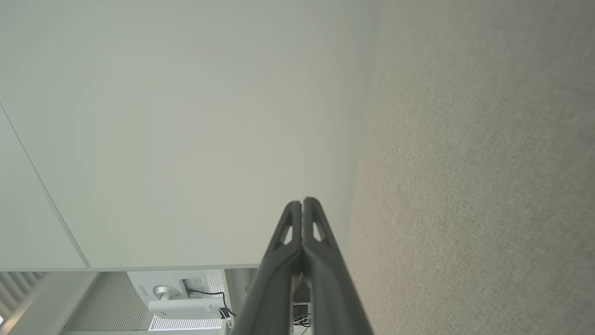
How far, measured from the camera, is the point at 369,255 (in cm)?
39.8

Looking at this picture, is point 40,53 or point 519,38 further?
point 40,53

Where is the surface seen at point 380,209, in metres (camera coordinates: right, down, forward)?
(0.103, 0.052, 0.342)

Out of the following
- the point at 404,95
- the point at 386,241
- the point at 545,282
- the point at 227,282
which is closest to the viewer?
the point at 545,282

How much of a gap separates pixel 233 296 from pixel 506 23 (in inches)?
46.57

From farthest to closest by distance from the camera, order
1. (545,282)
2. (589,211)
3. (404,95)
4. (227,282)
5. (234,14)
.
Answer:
(227,282), (234,14), (404,95), (545,282), (589,211)

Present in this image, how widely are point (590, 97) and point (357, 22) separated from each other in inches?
16.68

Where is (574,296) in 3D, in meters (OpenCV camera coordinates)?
(0.124, 0.058, 0.118)

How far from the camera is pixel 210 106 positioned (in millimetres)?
539

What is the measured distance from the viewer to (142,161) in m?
0.595

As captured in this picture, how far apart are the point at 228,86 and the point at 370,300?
436 millimetres

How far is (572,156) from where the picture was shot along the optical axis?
0.116 metres

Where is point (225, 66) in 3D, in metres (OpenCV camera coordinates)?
(-0.132, -0.187, 0.505)

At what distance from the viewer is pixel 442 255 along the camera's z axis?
0.218 metres

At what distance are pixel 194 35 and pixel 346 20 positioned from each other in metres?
0.265

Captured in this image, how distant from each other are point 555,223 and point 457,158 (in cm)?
7.9

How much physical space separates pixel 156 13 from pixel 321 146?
1.305ft

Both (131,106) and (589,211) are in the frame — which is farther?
(131,106)

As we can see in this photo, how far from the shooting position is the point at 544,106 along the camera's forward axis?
12.8 cm

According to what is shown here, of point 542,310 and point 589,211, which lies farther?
point 542,310

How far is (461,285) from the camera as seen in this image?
19.6 cm

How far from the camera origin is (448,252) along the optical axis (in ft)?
0.692

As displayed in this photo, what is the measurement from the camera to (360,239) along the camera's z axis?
444mm
